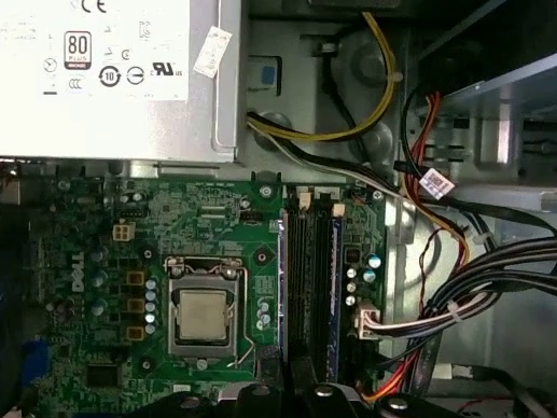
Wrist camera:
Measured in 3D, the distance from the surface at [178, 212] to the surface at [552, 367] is 0.28 m.
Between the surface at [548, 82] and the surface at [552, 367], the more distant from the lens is the surface at [552, 367].
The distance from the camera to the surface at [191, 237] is 0.28 m.
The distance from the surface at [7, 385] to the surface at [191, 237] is 0.13 m.
